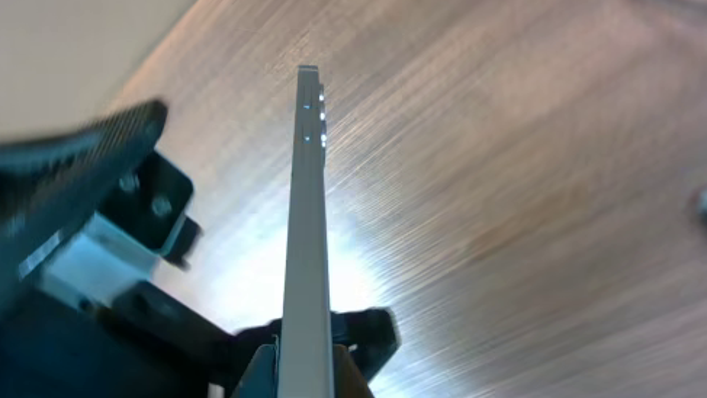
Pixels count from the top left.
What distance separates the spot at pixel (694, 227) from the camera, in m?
0.284
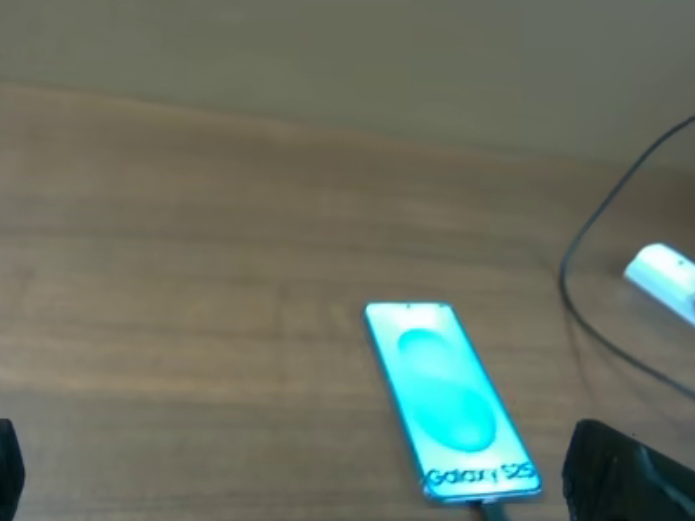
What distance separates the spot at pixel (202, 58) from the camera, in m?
0.577
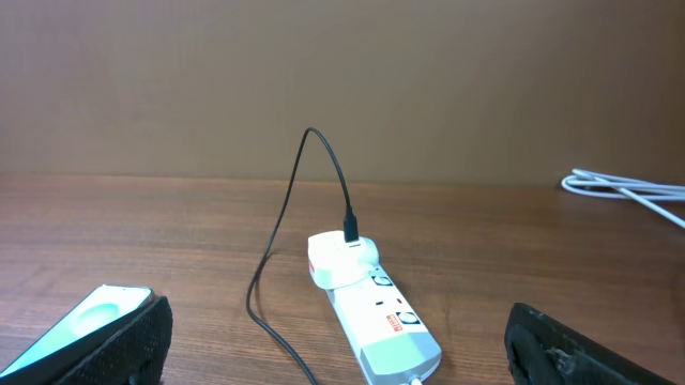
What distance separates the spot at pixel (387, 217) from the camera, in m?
0.527
